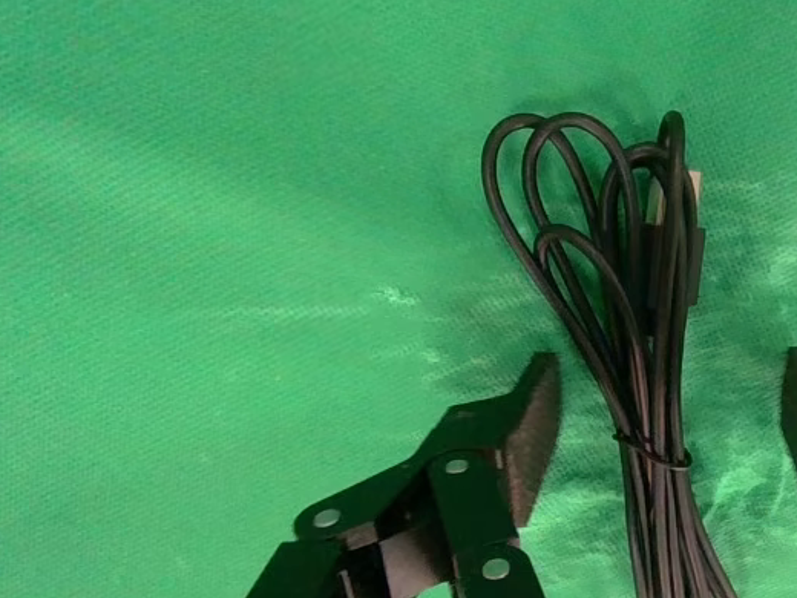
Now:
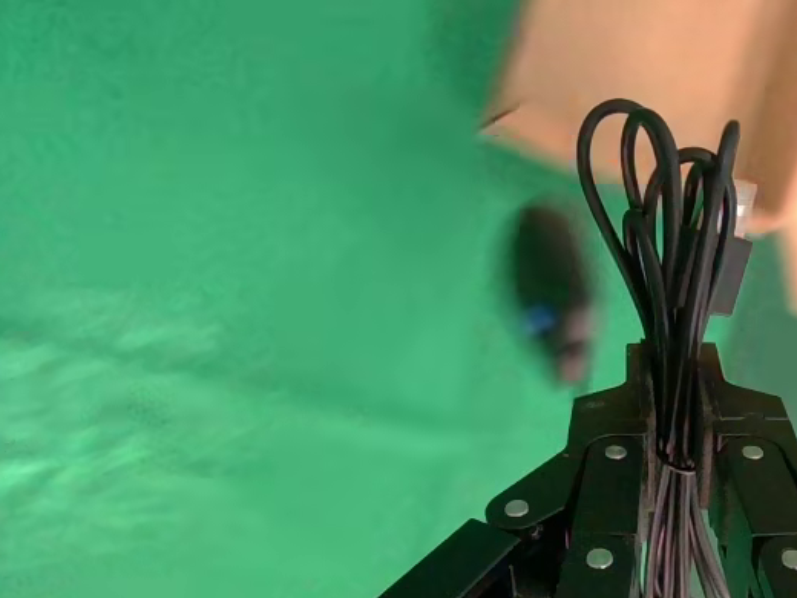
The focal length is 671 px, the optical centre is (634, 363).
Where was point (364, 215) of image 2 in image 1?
out of view
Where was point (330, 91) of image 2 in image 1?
out of view
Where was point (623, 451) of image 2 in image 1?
on the gripper
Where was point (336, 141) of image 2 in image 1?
out of view
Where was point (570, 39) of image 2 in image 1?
out of view
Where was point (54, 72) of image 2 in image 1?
out of view
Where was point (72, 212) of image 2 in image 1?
out of view
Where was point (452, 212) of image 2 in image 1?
out of view
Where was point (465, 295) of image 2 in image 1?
out of view
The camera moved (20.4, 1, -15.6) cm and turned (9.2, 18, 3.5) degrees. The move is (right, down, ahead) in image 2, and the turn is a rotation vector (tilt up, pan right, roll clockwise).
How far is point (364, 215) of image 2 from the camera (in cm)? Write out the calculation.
In image 1: out of view, so can't triangulate
Depth ≈ 34.3 cm
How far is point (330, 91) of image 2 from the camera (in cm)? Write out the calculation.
In image 1: out of view, so can't triangulate
Depth ≈ 32.2 cm
